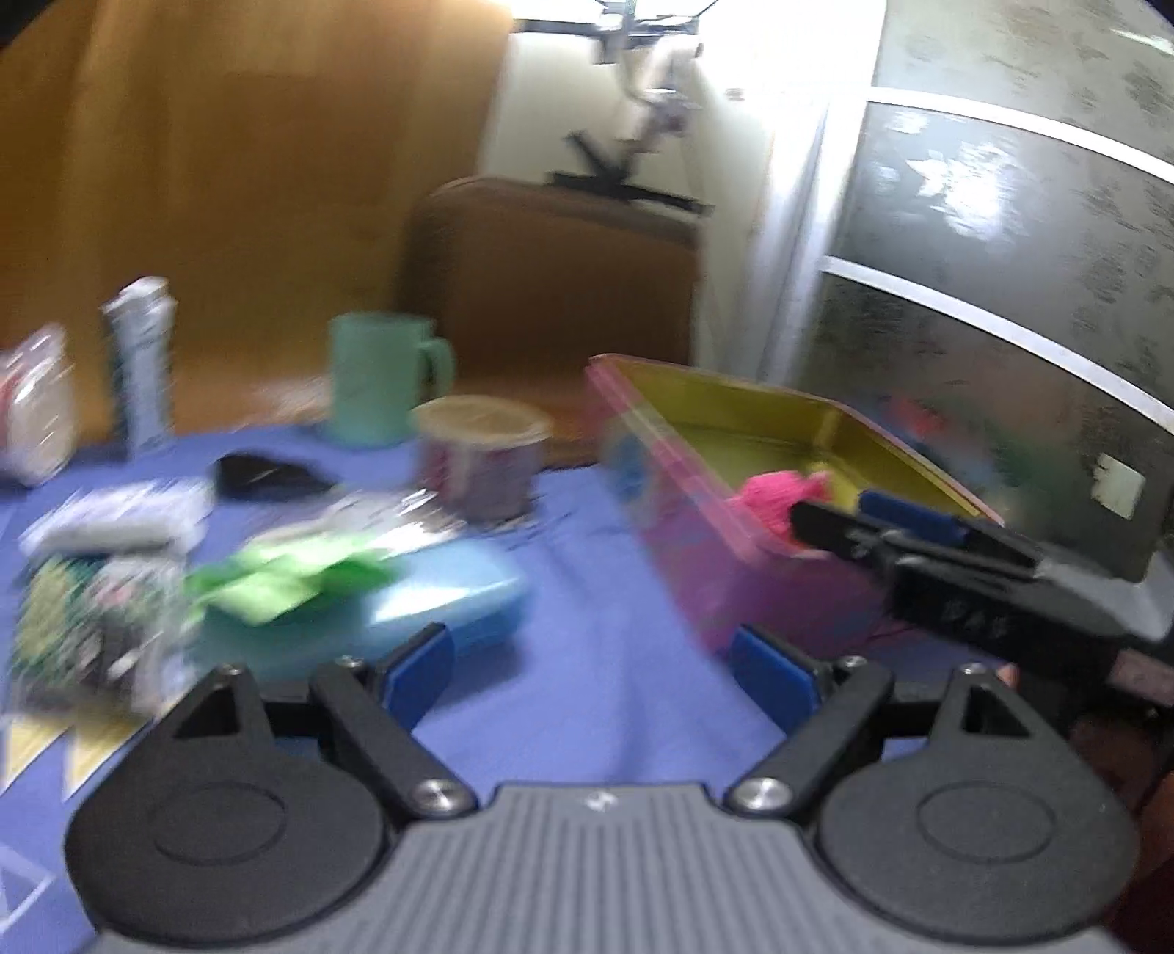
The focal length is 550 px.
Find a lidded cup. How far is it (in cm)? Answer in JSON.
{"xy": [481, 459], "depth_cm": 32.2}
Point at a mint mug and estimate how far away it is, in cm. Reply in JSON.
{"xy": [378, 382], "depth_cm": 40.9}
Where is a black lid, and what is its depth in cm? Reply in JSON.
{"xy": [256, 472], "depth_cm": 30.8}
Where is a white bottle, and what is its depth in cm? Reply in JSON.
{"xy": [144, 360], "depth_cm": 28.7}
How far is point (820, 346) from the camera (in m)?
0.713
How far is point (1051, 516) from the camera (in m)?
0.471
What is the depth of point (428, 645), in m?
0.118
